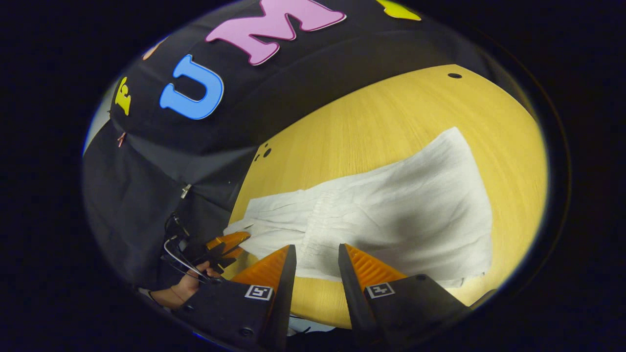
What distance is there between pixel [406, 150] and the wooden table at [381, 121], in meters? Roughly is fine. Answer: 0.13 m
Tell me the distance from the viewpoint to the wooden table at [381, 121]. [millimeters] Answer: 339 mm
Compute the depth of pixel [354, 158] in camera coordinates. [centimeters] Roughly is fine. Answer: 34 cm
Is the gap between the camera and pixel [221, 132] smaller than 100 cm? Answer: Yes
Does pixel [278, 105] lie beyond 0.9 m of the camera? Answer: No
